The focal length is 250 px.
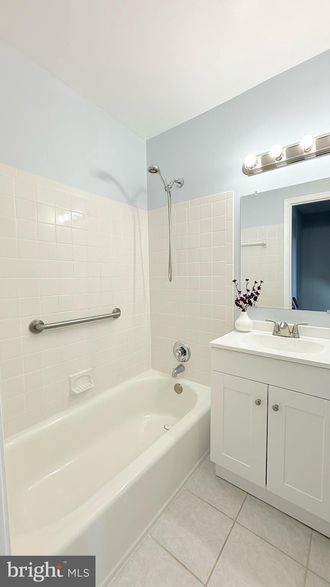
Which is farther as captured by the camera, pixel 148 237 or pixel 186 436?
pixel 148 237

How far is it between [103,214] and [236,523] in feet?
6.48

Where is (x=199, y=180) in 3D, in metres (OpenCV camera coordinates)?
(0.26, -0.86, 1.86)

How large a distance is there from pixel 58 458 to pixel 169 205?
1.88m

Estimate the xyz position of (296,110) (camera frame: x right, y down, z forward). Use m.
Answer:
(0.77, -1.07, 1.43)

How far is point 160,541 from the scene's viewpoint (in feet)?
3.77

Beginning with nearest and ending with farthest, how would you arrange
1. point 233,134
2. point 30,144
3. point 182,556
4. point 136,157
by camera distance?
point 182,556 < point 30,144 < point 233,134 < point 136,157

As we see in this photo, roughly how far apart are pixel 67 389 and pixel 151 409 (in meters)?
0.77

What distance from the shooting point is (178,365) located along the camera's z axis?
200 centimetres

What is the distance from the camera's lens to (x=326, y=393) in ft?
3.51

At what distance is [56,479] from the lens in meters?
1.39

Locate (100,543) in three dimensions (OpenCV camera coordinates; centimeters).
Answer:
(-25, 97, 95)

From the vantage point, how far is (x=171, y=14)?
3.75 feet

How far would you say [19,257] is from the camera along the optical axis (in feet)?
4.37

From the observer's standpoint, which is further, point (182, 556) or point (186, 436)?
point (186, 436)

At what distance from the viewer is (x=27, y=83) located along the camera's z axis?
4.39ft

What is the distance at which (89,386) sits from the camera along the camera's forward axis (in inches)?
66.0

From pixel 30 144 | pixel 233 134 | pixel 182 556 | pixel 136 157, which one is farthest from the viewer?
pixel 136 157

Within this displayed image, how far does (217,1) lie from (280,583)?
2475 mm

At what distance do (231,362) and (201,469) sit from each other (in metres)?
0.78

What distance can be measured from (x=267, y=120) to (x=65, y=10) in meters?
1.18

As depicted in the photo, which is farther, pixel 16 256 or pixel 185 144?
pixel 185 144

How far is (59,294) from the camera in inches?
60.1
